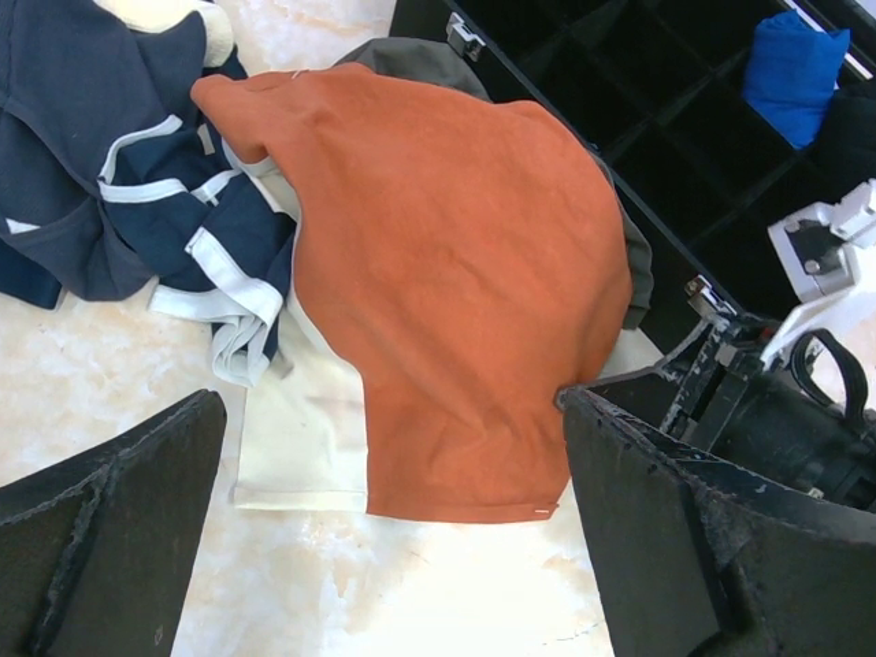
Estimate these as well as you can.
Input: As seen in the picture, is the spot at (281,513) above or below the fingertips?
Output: In the picture, the spot at (281,513) is below the fingertips.
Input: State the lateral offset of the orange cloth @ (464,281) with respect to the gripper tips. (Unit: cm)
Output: 4.1 cm right, approximately.
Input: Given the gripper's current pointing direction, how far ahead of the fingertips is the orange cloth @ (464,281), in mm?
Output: About 156 mm.
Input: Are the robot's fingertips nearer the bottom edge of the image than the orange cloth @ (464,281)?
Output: Yes.
